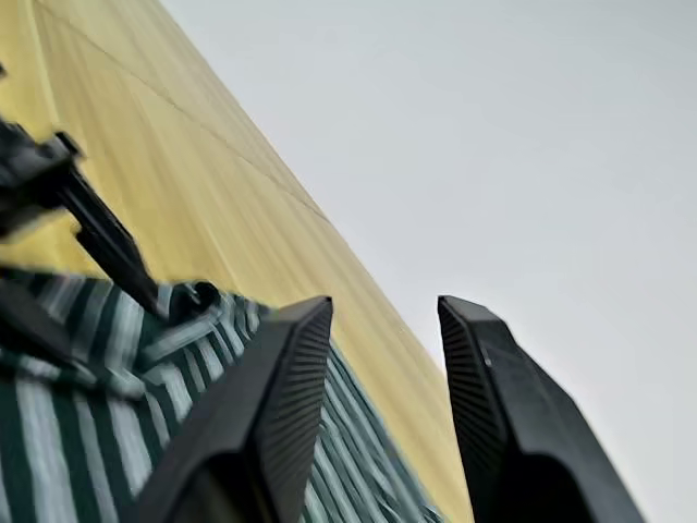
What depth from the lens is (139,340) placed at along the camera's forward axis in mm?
215

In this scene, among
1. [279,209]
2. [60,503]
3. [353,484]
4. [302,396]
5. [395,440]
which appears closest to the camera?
[302,396]

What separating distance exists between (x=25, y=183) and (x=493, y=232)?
2.338 ft

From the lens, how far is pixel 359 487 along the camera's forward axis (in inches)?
11.82

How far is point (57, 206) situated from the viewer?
0.541 ft

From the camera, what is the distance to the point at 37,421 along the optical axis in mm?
156

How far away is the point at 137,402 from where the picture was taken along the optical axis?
193 mm

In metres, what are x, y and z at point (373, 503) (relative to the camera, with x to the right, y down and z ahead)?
(0.020, 0.201, 0.297)

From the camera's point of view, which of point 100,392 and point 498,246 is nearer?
point 100,392

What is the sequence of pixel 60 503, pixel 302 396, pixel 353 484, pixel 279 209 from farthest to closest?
pixel 279 209 → pixel 353 484 → pixel 60 503 → pixel 302 396

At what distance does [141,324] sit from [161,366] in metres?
0.03

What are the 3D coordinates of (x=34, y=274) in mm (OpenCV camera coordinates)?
(-191, -3, 198)

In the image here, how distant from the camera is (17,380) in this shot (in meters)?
0.16

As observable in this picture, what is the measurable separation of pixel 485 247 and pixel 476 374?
0.69 metres

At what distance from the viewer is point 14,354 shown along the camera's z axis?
0.16m

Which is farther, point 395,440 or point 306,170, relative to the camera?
point 306,170

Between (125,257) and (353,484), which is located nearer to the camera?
(125,257)

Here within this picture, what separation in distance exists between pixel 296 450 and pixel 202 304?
0.739ft

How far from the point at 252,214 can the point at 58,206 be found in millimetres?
341

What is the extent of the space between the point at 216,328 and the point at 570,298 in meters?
0.64

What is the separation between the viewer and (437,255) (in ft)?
2.39

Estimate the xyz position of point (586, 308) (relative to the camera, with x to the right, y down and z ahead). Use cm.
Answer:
(44.0, 5.6, 61.9)

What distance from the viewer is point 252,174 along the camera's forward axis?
0.63 meters
